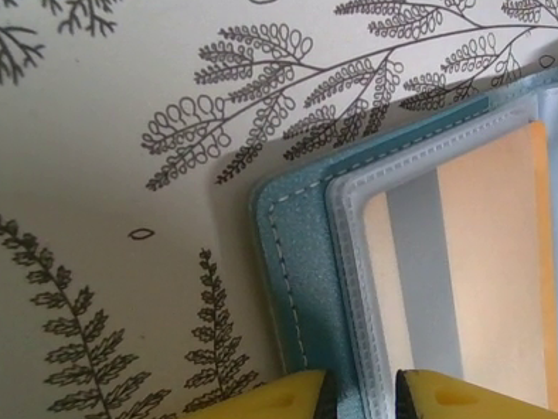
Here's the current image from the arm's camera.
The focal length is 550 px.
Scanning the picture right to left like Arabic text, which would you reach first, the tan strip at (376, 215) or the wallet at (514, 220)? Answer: the wallet
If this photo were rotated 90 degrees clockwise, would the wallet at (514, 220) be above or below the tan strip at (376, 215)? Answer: below
